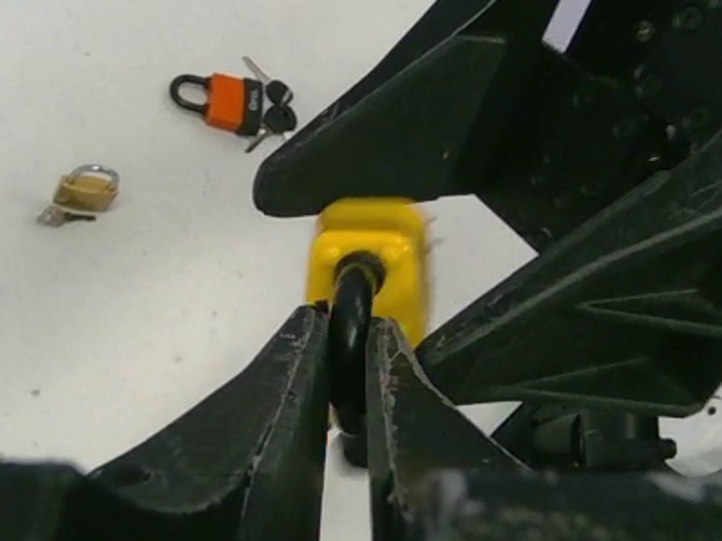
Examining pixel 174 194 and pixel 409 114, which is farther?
pixel 174 194

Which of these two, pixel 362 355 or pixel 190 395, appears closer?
pixel 362 355

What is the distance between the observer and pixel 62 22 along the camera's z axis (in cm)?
58.4

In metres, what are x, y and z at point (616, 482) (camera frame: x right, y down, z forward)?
(0.011, 0.009, 0.034)

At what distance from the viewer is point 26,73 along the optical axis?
55.4 cm

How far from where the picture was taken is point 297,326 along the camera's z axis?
0.436 ft

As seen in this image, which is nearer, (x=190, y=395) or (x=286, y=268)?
(x=190, y=395)

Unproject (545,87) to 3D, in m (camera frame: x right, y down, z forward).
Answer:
(0.050, -0.050, 0.210)

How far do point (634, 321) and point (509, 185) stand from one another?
0.241 ft

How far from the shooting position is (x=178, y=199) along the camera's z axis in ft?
1.92

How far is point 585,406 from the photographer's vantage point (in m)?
0.17

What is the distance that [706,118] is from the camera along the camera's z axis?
176 millimetres

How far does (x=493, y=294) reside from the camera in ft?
0.48

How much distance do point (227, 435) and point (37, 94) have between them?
533 mm

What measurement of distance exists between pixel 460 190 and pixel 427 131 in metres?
0.03

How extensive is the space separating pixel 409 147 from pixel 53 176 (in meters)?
0.41

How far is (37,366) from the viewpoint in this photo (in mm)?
495
